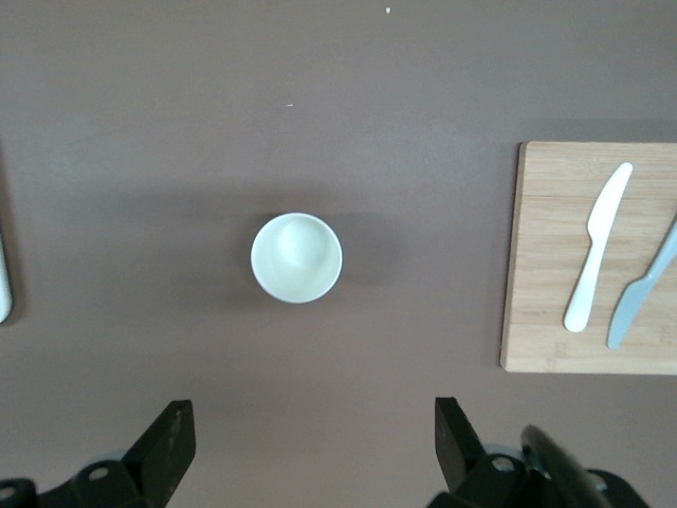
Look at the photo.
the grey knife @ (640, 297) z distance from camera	41 centimeters.
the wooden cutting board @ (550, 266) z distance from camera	41 centimeters.
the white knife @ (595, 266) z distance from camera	41 centimeters.
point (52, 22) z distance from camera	38 centimeters.
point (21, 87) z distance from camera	39 centimeters.
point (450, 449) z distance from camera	13 centimeters.
